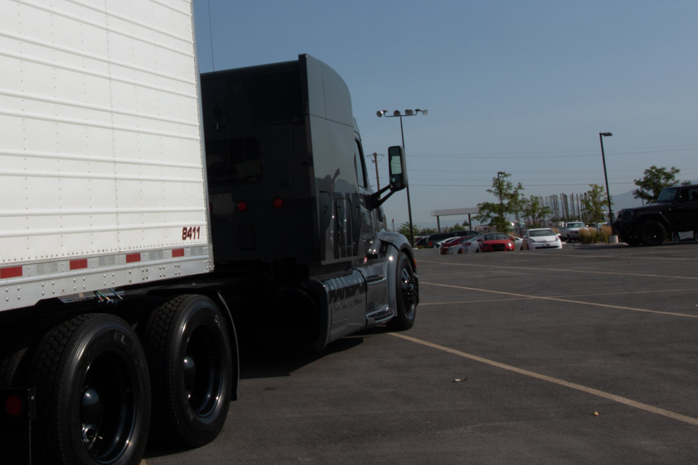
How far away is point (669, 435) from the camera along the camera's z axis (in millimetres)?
6411

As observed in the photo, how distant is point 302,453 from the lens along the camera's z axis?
6156mm

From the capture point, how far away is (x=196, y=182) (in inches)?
259

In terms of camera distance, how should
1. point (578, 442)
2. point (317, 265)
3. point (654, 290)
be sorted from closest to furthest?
point (578, 442)
point (317, 265)
point (654, 290)

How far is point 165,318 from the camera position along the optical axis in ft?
19.7

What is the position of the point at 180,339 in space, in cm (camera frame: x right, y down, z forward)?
(-122, 76, 600)

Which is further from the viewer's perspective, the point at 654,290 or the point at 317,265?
the point at 654,290

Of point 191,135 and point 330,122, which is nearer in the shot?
point 191,135

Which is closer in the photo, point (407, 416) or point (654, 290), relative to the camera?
point (407, 416)

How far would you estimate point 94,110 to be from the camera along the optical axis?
5.17m

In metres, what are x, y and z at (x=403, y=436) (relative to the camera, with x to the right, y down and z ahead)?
(0.35, 1.47, 6.55)

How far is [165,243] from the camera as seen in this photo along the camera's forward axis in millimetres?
6004

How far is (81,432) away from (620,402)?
4486mm

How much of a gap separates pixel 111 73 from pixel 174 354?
2.01m

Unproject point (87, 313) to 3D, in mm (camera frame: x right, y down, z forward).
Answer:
(-1625, 505, 5104)

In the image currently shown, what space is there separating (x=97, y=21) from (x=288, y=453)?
10.8ft

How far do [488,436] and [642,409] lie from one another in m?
1.43

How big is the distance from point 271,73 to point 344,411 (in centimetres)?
387

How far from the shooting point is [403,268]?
1236cm

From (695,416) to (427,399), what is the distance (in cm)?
205

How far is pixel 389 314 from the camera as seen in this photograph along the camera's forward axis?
11476 mm

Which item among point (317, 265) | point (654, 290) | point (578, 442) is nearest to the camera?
point (578, 442)

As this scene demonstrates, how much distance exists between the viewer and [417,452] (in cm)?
609
